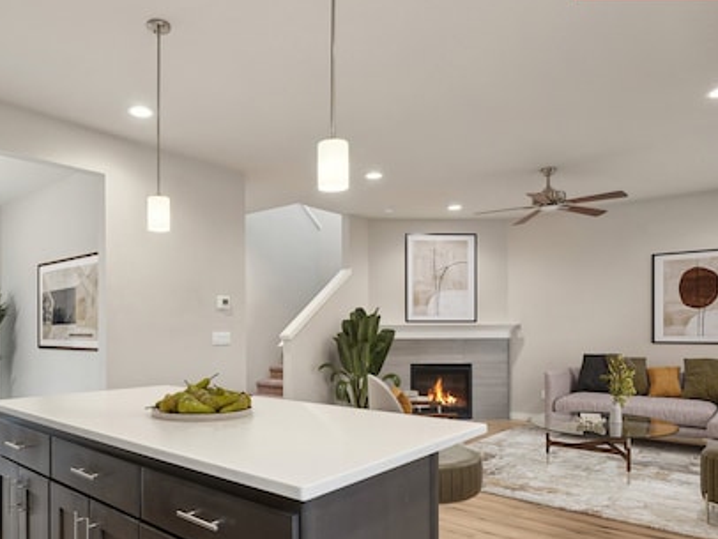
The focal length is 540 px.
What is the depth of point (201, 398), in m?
1.947
